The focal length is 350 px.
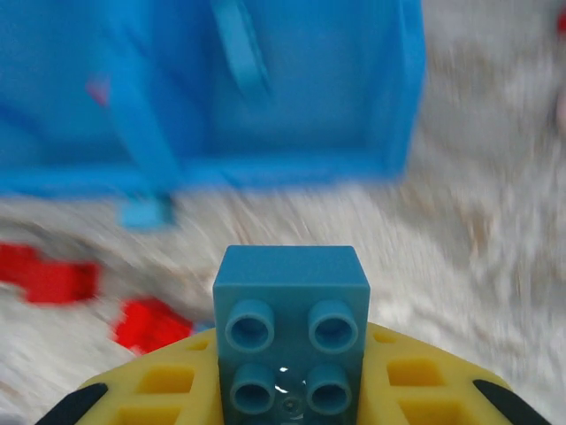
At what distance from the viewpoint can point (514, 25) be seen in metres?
0.273

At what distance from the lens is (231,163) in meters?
0.223

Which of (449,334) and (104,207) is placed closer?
(449,334)

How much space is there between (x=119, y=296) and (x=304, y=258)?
25.1 cm

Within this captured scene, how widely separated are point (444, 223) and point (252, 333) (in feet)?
0.748

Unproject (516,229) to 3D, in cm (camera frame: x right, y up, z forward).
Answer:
(17.1, -1.2, 25.2)

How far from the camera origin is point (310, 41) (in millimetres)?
286

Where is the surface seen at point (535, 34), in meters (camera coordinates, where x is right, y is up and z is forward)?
(0.198, 0.141, 0.270)

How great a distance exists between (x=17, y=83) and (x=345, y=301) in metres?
0.332

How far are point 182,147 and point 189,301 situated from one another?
0.398ft

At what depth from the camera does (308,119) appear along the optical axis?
0.277 m

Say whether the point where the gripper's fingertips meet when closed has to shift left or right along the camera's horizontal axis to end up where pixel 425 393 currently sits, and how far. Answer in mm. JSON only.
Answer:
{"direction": "right", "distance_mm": 23}

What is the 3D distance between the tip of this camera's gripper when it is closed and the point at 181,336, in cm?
18.1

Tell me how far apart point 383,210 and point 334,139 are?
0.067 meters

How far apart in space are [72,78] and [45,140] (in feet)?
0.198

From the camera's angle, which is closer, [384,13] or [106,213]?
[384,13]

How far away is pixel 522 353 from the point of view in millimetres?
241

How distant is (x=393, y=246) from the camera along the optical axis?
0.260 metres

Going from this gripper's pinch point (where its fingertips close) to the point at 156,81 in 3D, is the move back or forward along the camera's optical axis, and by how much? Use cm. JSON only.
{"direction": "forward", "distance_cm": 10.0}

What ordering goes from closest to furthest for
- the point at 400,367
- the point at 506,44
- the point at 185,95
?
the point at 400,367 → the point at 185,95 → the point at 506,44

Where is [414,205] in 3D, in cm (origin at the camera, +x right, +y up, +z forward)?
(9.9, 0.5, 26.2)

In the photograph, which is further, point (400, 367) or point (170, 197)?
point (170, 197)

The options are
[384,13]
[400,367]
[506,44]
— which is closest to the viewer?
[400,367]

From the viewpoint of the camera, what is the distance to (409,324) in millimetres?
252

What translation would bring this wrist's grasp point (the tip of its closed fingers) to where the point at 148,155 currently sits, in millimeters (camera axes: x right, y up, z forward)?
(-83, 70, 114)

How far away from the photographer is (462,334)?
0.809 feet

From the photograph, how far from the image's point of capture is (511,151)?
0.260 m
